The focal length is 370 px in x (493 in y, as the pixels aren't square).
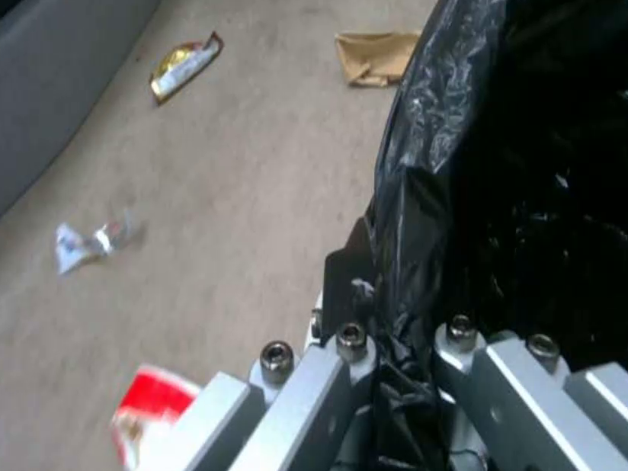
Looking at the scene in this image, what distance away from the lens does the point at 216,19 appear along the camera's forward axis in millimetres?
970

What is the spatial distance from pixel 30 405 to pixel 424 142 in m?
0.583

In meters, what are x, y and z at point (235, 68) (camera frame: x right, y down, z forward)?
(-0.179, -0.285, 0.848)

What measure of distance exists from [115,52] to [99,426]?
2.185 feet

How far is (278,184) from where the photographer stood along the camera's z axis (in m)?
0.645

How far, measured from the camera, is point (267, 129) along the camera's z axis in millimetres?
728

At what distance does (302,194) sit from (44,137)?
504 mm

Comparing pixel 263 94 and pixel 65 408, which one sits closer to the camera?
pixel 65 408

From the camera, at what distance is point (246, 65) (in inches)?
33.34

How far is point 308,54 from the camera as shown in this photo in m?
0.844

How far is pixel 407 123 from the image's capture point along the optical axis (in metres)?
0.118

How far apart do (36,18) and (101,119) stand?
6.62 inches

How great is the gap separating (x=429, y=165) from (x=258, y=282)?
453mm

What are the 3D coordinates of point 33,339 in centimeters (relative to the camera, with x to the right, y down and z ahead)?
(-39.8, 11.1, 53.9)

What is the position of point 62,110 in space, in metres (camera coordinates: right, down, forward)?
(-0.492, -0.184, 0.740)

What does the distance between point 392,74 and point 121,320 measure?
0.583 metres

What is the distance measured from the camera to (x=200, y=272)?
57.0cm

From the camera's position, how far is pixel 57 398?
0.494 meters

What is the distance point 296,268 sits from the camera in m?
0.549

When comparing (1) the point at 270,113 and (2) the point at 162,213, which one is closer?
(2) the point at 162,213

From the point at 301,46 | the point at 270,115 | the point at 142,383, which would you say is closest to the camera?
the point at 142,383

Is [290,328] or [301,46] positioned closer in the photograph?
[290,328]

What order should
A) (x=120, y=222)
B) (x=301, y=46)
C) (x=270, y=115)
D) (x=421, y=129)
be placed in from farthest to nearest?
1. (x=301, y=46)
2. (x=270, y=115)
3. (x=120, y=222)
4. (x=421, y=129)
